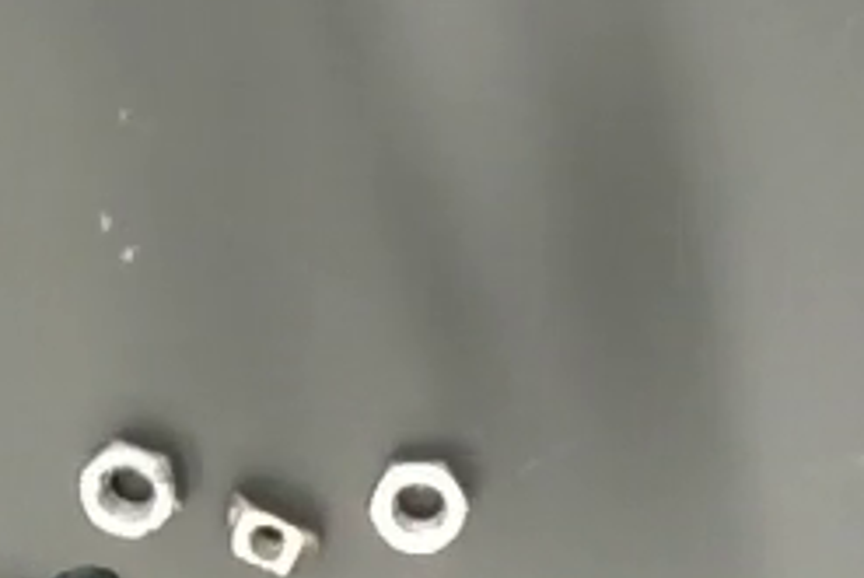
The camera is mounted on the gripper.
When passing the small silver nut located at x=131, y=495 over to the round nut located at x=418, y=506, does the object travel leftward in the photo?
No.
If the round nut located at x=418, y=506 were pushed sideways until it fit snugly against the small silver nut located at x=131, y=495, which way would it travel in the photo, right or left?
Left.
